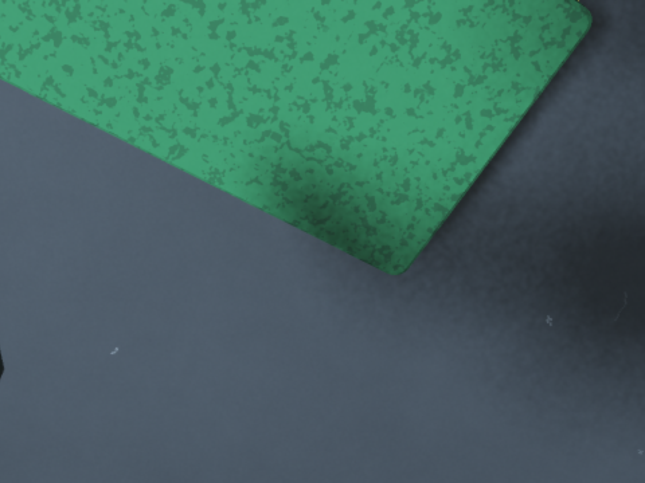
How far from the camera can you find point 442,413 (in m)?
0.270

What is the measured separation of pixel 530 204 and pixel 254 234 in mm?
74

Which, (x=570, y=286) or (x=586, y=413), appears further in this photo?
(x=586, y=413)

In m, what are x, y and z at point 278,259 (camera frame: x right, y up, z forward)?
(-0.012, -0.005, 0.240)

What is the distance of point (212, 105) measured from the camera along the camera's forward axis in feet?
0.610

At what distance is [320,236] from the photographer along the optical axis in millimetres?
203

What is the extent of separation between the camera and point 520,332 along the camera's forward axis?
255 mm

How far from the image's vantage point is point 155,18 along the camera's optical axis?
0.176 metres

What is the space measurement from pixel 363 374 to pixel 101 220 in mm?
90

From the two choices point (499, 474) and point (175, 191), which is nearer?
point (175, 191)

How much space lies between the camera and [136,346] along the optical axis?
0.254 metres

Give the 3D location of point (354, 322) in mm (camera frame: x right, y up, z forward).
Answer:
(9, -23, 252)

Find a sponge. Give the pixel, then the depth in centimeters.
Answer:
(294, 95), 18.5 centimeters

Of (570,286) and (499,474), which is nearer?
(570,286)

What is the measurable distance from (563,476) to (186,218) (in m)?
0.150

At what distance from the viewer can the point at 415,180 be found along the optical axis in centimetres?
19.6

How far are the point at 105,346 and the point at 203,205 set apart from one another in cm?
5.7

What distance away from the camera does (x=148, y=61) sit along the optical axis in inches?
7.11
